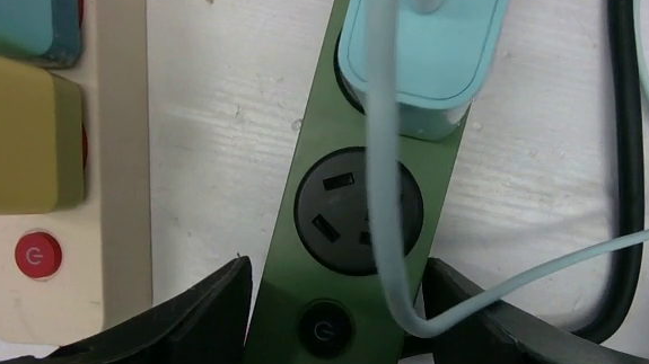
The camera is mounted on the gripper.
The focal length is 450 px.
**Question:** Does moving the light blue plug at [446, 45] a short way to the left in the image take it farther from the green power strip at [325, 338]?
**Answer:** No

**Question:** If I poke the right side of the light blue plug at [446, 45], as seen in the image, does it move closer to the green power strip at [325, 338]?
**Answer:** Yes

**Question:** If the camera faces along -z, as in OpenGL, which would have the larger z coordinate, the green power strip at [325, 338] or the light blue plug at [446, 45]?
**Answer:** The light blue plug

